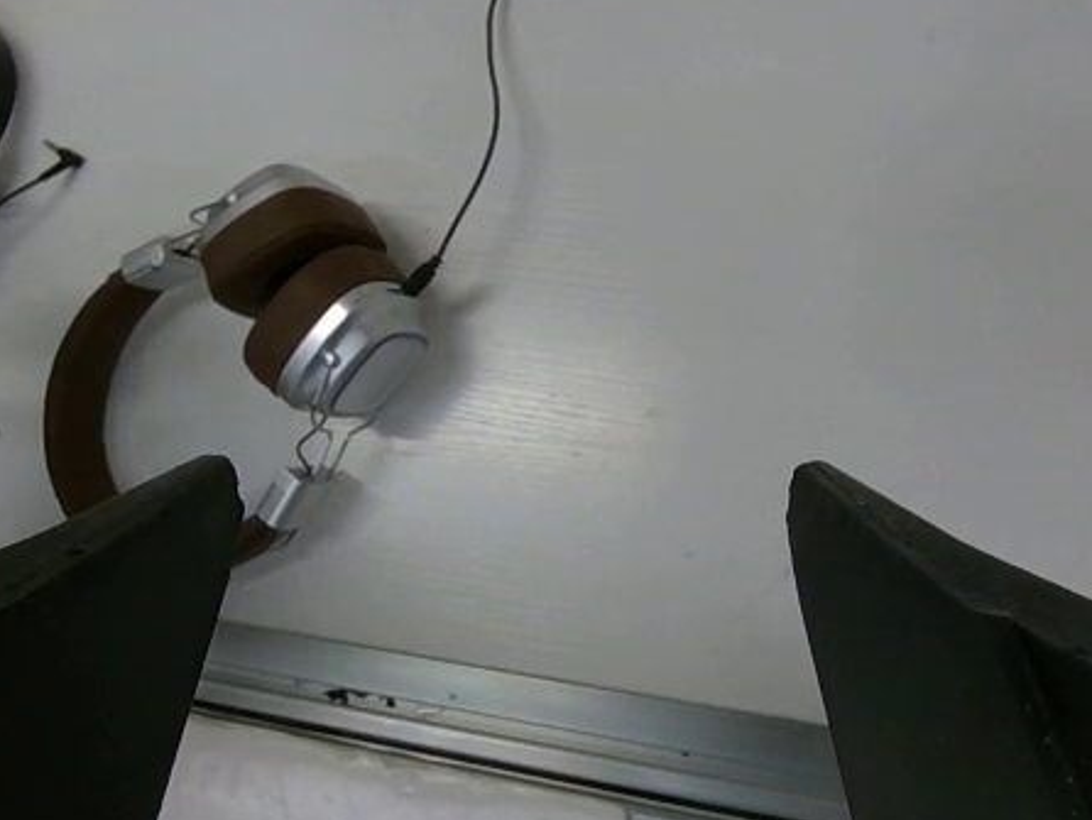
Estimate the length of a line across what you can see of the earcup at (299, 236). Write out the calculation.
Real size ~ 7.2 cm
Edges: (208, 283), (359, 207)
Apparent size = sqrt((359 - 208)**2 + (283 - 207)**2) = 169 px
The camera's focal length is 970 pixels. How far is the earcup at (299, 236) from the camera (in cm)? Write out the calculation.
Distance from the camera = focal length * real size / apparent size = 970 * 7.2 / 169 = 41.3 cm
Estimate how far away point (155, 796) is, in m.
0.120
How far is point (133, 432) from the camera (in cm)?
48.3
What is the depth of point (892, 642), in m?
0.105
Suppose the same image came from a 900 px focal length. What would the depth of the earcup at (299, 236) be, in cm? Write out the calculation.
Distance from the camera = focal length * real size / apparent size = 900 * 7.2 / 169 = 38.3 cm
